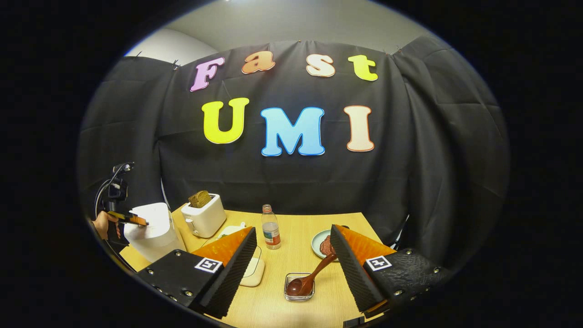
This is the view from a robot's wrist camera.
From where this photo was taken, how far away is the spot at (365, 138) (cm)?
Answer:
Estimated at 76 centimeters.
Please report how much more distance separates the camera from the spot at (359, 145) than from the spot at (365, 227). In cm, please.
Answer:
My estimate is 19 centimeters.
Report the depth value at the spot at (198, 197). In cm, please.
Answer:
Approximately 52 centimeters.
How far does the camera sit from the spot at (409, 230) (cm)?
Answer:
Maybe 59 centimeters.
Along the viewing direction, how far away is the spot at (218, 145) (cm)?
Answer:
Approximately 79 centimeters.
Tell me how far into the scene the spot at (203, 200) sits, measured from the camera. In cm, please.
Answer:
Looks like 55 centimeters.
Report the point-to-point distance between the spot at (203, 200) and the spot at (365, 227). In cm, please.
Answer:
Roughly 75 centimeters.
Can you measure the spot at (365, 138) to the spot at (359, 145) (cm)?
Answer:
I get 6 centimeters.
